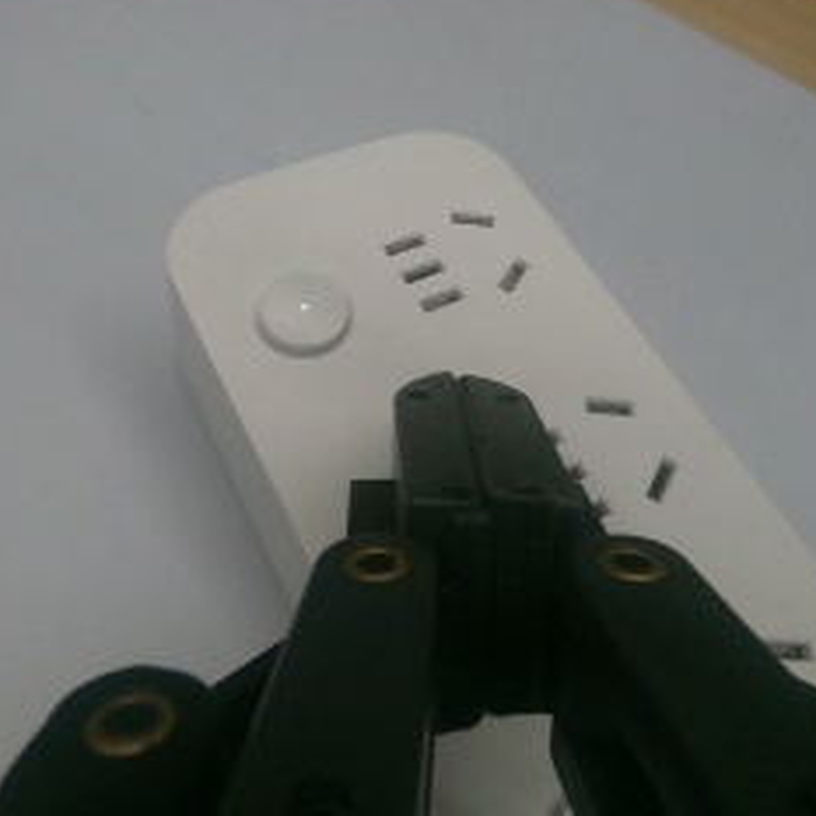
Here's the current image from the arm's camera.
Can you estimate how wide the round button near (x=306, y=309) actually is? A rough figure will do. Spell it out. Fourteen millimetres.
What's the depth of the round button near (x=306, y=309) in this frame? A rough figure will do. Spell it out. One hundred twenty-two millimetres.
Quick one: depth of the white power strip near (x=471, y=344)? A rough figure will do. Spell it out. One hundred twenty-four millimetres.
